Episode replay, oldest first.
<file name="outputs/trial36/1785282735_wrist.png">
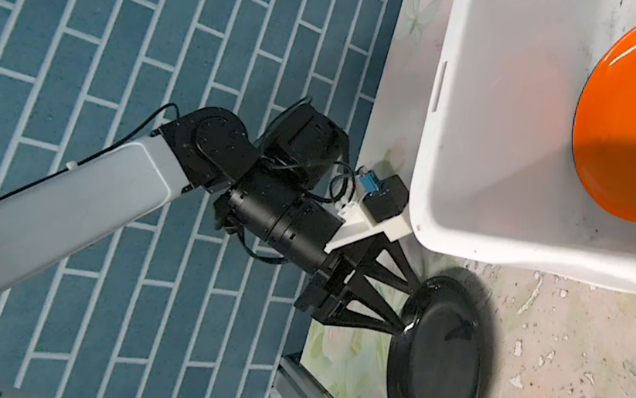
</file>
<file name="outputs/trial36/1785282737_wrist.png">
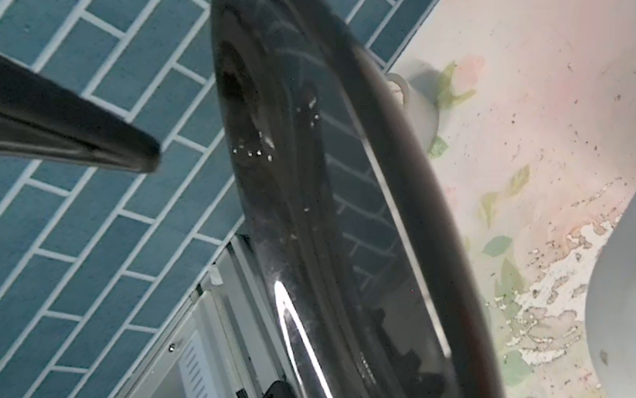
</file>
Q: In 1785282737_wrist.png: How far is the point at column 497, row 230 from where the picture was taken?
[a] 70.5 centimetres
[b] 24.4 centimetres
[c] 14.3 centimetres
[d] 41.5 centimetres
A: d
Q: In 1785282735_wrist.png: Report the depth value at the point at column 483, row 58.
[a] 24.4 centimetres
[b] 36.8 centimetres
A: b
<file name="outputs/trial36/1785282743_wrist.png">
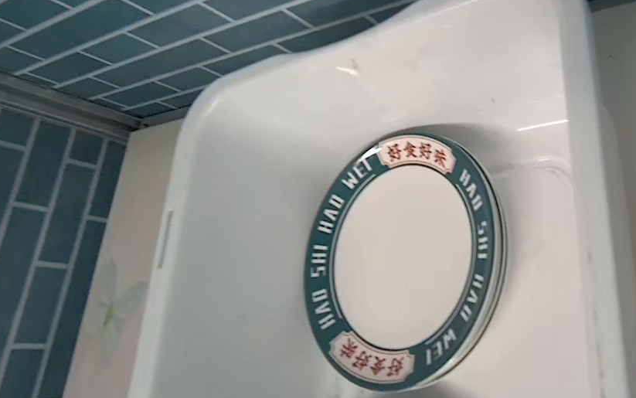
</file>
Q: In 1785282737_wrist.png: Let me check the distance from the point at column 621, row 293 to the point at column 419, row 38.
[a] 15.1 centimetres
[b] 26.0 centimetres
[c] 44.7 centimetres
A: c
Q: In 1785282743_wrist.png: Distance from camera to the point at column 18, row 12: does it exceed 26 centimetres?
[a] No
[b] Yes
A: b
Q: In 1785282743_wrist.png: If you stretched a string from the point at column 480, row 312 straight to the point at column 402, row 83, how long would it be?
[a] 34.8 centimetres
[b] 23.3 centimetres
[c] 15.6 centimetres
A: c
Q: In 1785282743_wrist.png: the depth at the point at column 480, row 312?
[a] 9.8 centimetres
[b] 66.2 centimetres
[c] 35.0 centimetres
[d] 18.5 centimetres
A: c
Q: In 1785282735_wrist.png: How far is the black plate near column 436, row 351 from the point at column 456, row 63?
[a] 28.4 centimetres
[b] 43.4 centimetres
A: a
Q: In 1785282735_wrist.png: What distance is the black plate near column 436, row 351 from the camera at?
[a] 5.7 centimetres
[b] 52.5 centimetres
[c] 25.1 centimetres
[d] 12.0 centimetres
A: b
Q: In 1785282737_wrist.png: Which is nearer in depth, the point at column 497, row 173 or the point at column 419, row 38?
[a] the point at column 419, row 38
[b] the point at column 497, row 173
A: b
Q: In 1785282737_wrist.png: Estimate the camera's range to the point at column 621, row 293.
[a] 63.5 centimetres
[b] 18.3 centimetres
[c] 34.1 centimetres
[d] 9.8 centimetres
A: b
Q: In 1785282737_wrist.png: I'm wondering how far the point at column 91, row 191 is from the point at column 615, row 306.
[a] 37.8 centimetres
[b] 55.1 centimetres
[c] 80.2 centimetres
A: b
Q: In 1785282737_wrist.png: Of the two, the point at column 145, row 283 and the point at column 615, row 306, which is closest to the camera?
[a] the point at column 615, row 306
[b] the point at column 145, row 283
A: a
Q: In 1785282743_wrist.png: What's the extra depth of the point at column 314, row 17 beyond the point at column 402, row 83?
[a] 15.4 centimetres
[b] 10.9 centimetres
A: a
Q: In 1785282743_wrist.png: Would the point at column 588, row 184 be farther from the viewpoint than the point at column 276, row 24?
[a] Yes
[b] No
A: b
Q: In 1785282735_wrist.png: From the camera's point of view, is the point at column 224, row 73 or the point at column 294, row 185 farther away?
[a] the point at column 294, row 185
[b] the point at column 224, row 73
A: b
